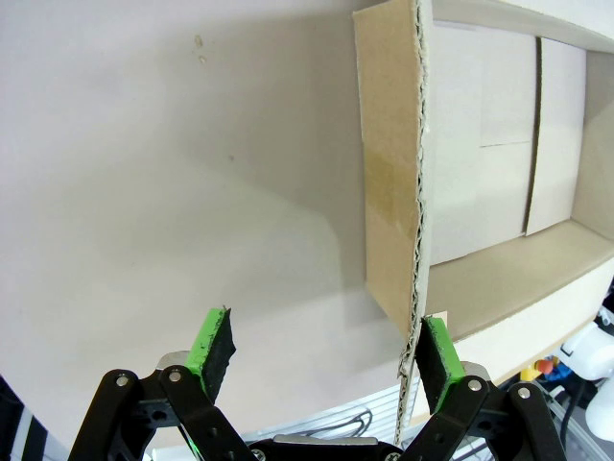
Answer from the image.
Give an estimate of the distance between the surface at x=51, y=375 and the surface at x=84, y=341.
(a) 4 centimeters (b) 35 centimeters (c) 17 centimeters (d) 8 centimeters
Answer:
(d)
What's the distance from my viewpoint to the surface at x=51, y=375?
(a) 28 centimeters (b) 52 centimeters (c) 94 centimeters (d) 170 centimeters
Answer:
(a)
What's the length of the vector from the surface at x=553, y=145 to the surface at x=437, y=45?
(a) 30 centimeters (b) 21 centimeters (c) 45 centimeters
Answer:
(b)
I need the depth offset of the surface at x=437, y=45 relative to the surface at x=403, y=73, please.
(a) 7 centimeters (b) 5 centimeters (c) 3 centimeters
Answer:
(a)
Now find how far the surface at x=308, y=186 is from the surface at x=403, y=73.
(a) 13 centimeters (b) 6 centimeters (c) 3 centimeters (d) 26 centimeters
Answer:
(a)
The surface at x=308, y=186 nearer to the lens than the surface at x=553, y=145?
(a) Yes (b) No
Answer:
(a)
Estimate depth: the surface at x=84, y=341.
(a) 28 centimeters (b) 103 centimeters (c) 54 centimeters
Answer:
(a)
